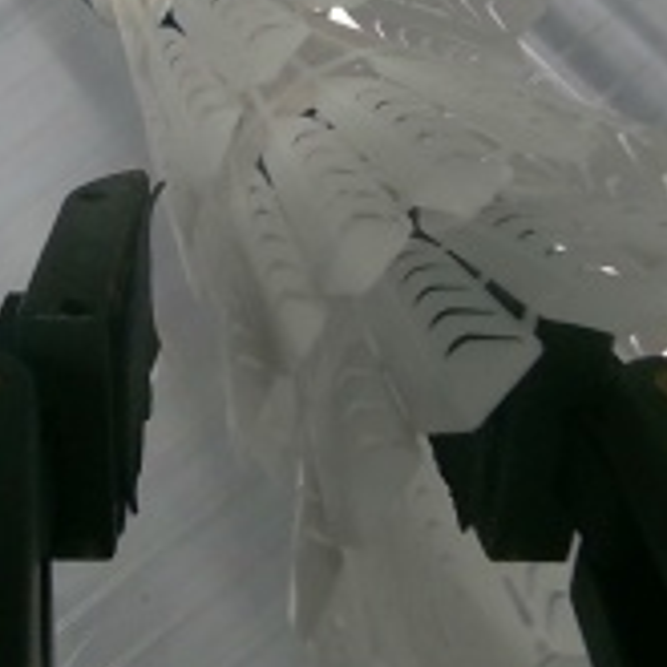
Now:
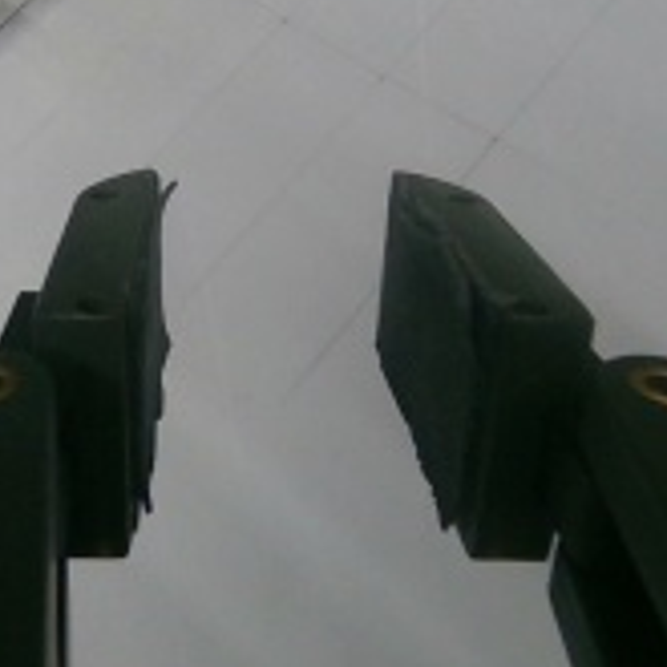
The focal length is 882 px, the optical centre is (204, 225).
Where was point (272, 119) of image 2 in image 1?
out of view
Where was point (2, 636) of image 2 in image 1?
on the gripper
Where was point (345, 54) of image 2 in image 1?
out of view
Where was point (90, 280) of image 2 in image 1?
on the gripper
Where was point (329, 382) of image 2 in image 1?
out of view
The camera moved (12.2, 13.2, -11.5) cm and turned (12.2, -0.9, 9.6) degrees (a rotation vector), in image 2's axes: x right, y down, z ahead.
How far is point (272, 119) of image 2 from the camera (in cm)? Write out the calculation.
Same point in image 1: out of view, so can't triangulate
Depth by eye ≈ 20.7 cm
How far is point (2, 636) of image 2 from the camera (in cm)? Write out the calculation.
Same point in image 1: it moves with the camera, so can't triangulate
Depth by eye ≈ 5.0 cm
